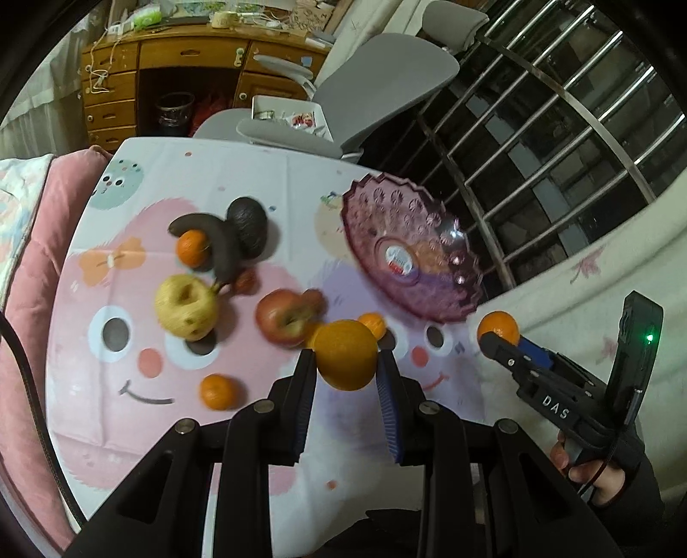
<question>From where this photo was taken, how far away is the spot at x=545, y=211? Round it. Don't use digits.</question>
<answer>forty-two centimetres</answer>
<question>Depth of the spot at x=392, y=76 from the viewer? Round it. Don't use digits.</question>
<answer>fifty-one centimetres</answer>
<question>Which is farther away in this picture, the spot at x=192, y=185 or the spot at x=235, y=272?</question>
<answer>the spot at x=192, y=185</answer>
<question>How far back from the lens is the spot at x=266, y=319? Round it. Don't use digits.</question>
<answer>twenty-six centimetres</answer>
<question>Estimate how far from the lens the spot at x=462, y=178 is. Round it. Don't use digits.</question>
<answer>sixty centimetres</answer>
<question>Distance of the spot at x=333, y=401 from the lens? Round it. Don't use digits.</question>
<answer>thirty centimetres</answer>
